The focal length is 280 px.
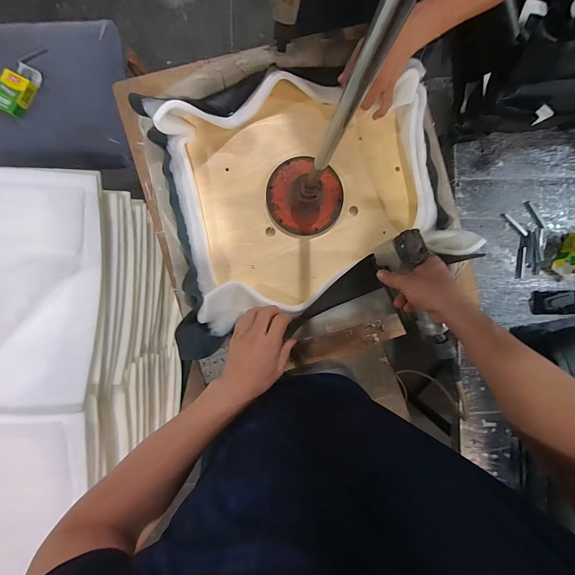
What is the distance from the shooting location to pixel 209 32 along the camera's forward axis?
153.6 cm

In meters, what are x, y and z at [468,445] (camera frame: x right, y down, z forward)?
(0.604, 0.529, 0.945)

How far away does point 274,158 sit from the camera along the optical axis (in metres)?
0.545

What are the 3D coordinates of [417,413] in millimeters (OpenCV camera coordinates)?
(705, 683, 1534)

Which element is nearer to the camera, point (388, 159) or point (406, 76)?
point (406, 76)

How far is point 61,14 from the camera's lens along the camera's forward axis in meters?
1.533

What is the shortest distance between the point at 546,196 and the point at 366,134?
0.810 metres

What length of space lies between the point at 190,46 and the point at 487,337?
1.987 metres

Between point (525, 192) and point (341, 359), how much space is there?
0.965m

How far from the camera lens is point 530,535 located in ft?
0.758

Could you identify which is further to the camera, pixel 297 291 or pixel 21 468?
pixel 21 468

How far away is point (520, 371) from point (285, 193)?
44.5 cm

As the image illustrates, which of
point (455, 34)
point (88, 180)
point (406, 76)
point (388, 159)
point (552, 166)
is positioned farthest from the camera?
point (552, 166)

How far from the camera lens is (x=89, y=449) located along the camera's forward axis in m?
0.703

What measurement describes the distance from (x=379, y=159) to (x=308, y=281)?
0.285 m

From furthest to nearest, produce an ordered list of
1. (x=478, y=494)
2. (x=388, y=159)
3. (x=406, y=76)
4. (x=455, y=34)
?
(x=455, y=34) > (x=388, y=159) > (x=406, y=76) > (x=478, y=494)

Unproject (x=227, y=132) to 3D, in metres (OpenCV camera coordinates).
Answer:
(-0.115, -0.295, 0.539)

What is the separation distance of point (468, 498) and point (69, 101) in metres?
1.329

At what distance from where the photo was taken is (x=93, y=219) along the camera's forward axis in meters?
0.729

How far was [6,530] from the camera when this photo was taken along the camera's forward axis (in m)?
0.881

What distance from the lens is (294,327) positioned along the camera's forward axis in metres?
0.530

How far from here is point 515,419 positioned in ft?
1.111

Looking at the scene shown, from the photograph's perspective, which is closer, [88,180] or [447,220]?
[447,220]
